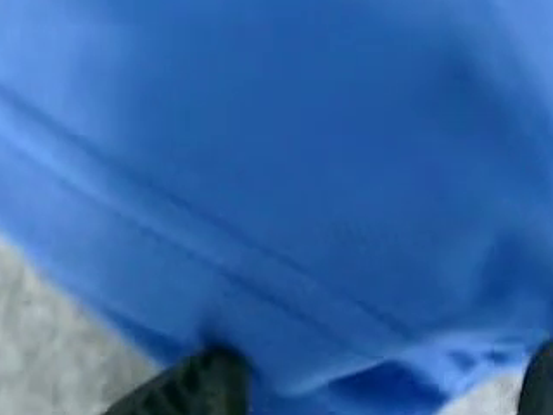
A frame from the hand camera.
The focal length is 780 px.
Q1. Judging from the image, how far is the blue shirt seen at (346, 114) from pixel (280, 31)? No need to be exact.
A1. 2 centimeters

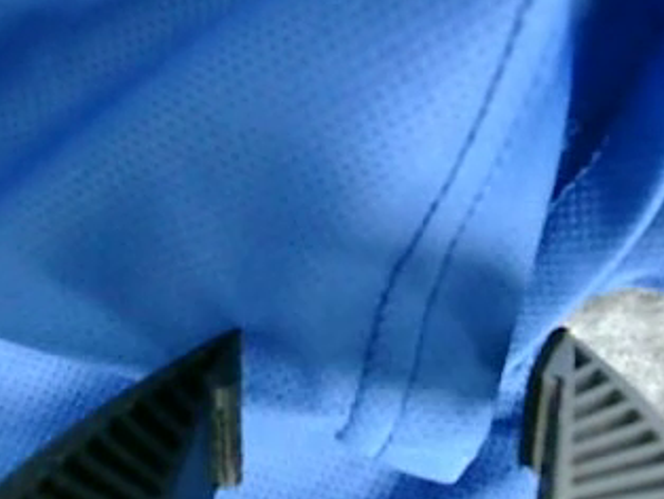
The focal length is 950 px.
Q2. Judging from the image, how far is pixel (248, 15) from pixel (41, 134)? No need to be exact.
A2. 3 centimeters

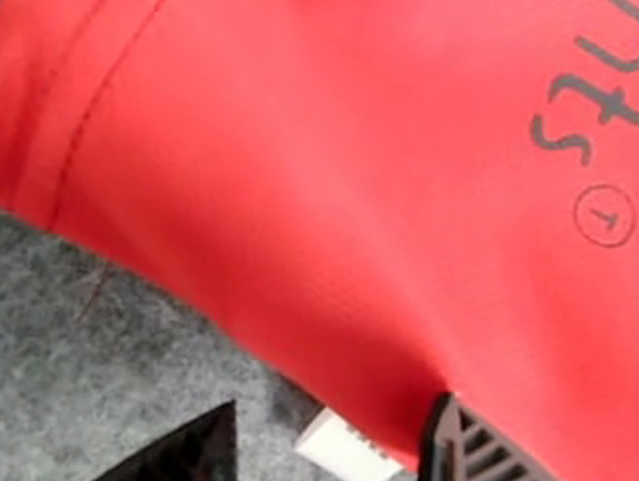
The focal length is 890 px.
Q3. Judging from the image, how far is the red shirt seen at (479, 119) from the small white tag seen at (345, 446)? No need to be exact.
A3. 6 centimeters

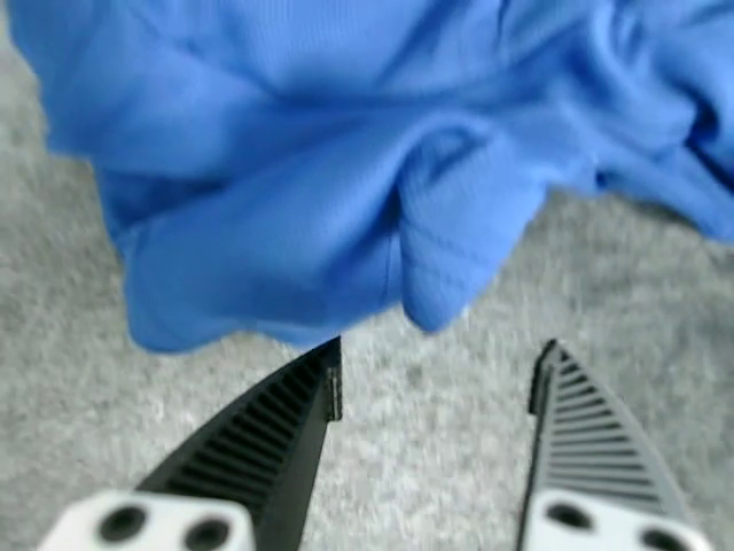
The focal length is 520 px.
Q4. Judging from the image, how far is the blue shirt seen at (345, 172) from pixel (452, 466)? No need to be exact.
A4. 10 centimeters

